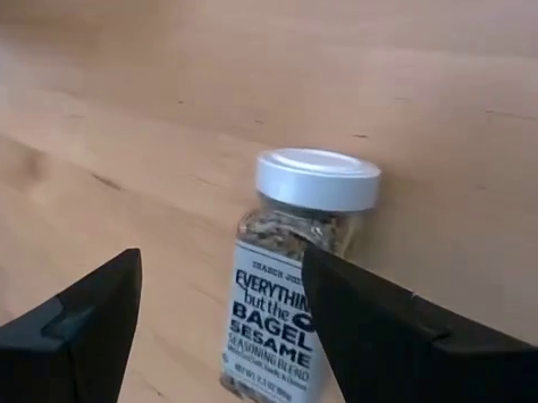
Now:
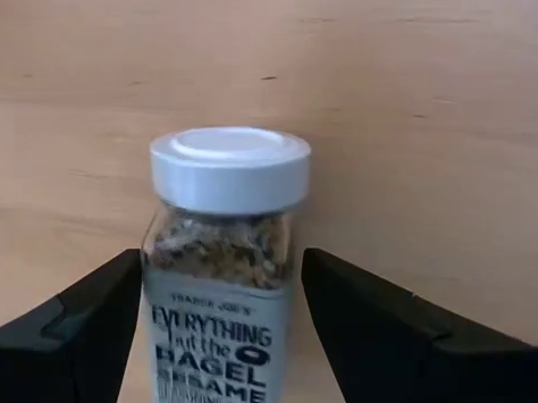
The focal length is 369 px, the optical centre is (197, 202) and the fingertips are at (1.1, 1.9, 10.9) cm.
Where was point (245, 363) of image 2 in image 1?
[299, 328]
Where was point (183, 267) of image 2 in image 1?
[263, 245]
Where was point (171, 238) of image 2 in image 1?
[260, 224]
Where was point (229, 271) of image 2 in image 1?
[297, 255]
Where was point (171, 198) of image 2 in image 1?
[265, 190]
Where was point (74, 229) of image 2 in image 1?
[185, 220]
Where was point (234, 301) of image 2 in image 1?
[297, 276]
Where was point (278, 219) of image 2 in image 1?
[344, 224]
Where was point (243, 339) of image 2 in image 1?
[300, 308]
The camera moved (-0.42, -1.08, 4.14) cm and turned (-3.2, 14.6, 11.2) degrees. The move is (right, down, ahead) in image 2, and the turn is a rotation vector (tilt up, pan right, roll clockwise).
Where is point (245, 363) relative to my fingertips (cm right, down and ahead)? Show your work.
Match in image 1: (299, 328)
Lens distortion: small
Corrected for the turn = (299, 328) rotated by (3.2, -14.6, -11.2) degrees = (221, 289)
Parallax in y = 289 - 363 = -74 px
Pixels from centre = 289 - 202 = 87 px
Depth = (focal length * move down - pixels from centre * move ahead) / parallax = (369 * (-1.08) - 87 * 4.14) / (-74) = (-398.52 - 360.18) / (-74) = -758.7 / (-74) = 10.3 cm
Right of the camera = (x - centre x) * depth / focal length = (245 - 197) * 10.3 / 369 = 1.3 cm
Down from the camera = (y - centre y) * depth / focal length = (363 - 202) * 10.3 / 369 = 4.5 cm
Offset = (right, down, depth) - fingertips = (1.3, 4.5, 10.3) - (1.1, 1.9, 10.9) = (0.2, 2.6, -0.6) cm
Is that point where the fingertips would close? no
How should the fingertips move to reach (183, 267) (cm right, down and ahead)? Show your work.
Match in image 1: (263, 245)
Lens distortion: small
Corrected for the turn = (263, 245) rotated by (3.2, -14.6, -11.2) degrees = (174, 220)
Parallax in y = 220 - 267 = -47 px
Pixels from centre = 220 - 202 = 18 px
Depth = (focal length * move down - pixels from centre * move ahead) / parallax = (369 * (-1.08) - 18 * 4.14) / (-47) = (-398.52 - 74.52) / (-47) = -473.04 / (-47) = 10.1 cm
Right of the camera = (x - centre x) * depth / focal length = (183 - 197) * 10.1 / 369 = -0.4 cm
Down from the camera = (y - centre y) * depth / focal length = (267 - 202) * 10.1 / 369 = 1.8 cm
Offset = (right, down, depth) - fingertips = (-0.4, 1.8, 10.1) - (1.1, 1.9, 10.9) = (-1.5, -0.1, -0.8) cm
Is that point where the fingertips would close? yes
